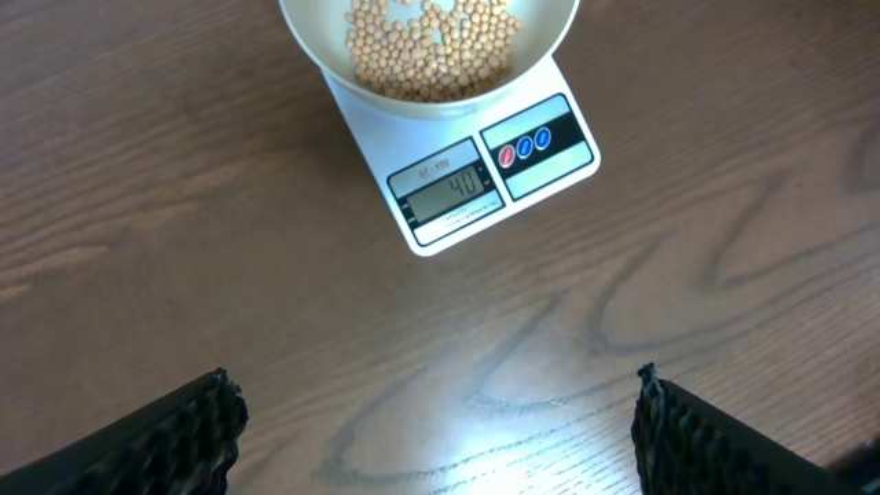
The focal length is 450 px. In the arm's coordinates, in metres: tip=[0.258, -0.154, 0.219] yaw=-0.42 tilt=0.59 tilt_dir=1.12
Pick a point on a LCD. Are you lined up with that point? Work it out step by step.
LCD: at (446, 191)
Where the gripper would land: (434, 336)
Error right in the picture ≈ 0.006 m
Error up in the picture ≈ 0.100 m
Picture right, in the arm's axes = (cos(yaw), sin(yaw)) = (cos(-0.42), sin(-0.42)) = (0.913, -0.408)
Picture up, in the arm's axes = (-sin(yaw), cos(yaw)) = (0.408, 0.913)
Move = error right · picture right + error up · picture up = 0.006 · (0.913, -0.408) + 0.100 · (0.408, 0.913) = (0.046, 0.089) m
Goal = tip + move = (0.258, -0.154) + (0.046, 0.089) = (0.304, -0.065) m
Length of the move = √(0.046² + 0.089²) = 0.100 m
Lined up (within 0.02 m)? 0.100 ≥ 0.02, so no
